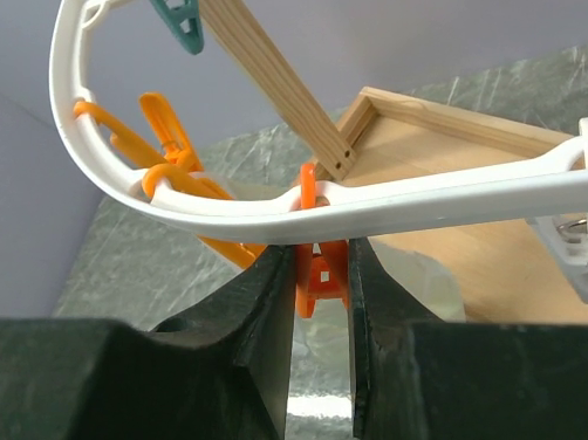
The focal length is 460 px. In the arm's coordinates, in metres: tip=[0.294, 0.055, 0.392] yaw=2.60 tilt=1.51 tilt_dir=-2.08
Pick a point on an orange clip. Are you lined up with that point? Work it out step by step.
Orange clip: pixel (328, 263)
Where the gripper would land if lowered vertically: (530, 420)
Offset right in the picture: about 0.016 m (measured in the arm's xy plane; from this camera angle, the point appears left of the landing spot)
Offset up in the picture: about -0.022 m (measured in the arm's xy plane; from this camera angle, the point appears above the landing spot)
Picture right, in the arm's axes = (cos(yaw), sin(yaw)) = (cos(2.60), sin(2.60)) = (-0.857, 0.516)
Picture up, in the arm's axes = (-sin(yaw), cos(yaw)) = (-0.516, -0.857)
Move = offset right * picture right + offset up * picture up = 0.016 * (-0.857, 0.516) + (-0.022) * (-0.516, -0.857) = (-0.002, 0.027) m
Goal = tip + move = (0.294, 0.055) + (-0.002, 0.027) = (0.292, 0.082) m
Distance to move = sqrt((-0.002)^2 + 0.027^2) = 0.027 m
Lined up (within 0.02 m)? 0.027 >= 0.02, so no
